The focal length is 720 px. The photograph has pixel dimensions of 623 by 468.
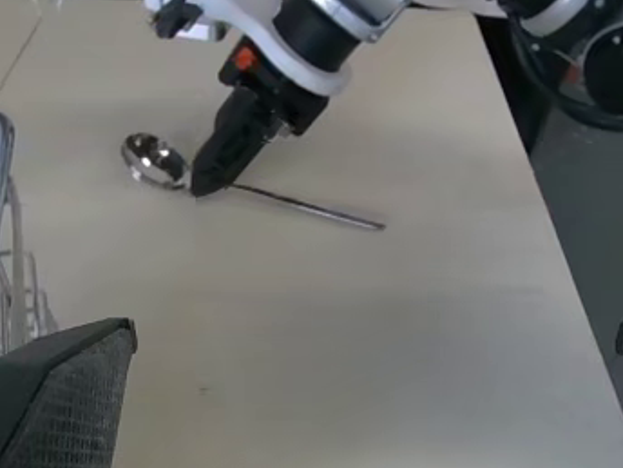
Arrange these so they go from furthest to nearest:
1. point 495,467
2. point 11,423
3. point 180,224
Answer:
1. point 180,224
2. point 495,467
3. point 11,423

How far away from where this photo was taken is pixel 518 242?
0.432m

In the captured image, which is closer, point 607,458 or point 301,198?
point 607,458

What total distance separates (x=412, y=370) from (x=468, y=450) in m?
0.050

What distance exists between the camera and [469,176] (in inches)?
18.89

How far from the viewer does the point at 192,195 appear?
1.438 feet

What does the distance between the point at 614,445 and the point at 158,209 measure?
0.284m

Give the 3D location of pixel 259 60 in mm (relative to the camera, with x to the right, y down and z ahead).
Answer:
(-27, -91, 387)

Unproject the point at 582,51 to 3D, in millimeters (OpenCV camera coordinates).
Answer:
(130, -87, 349)

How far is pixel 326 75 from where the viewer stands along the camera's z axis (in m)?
0.391

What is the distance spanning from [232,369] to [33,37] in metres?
0.406

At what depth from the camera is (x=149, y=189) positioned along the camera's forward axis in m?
0.455

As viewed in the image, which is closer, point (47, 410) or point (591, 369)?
point (47, 410)

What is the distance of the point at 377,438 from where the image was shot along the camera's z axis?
1.052 ft

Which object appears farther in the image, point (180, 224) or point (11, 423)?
point (180, 224)

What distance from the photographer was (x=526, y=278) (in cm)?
40.8

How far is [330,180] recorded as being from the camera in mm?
470

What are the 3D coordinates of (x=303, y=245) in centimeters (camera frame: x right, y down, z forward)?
(-0.5, 0.7, 42.1)

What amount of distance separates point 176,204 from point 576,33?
24.3cm

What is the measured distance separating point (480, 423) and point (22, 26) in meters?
0.521

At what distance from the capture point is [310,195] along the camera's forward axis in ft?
1.502

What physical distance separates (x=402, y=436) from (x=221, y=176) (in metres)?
0.185

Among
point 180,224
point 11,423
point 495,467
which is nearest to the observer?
point 11,423
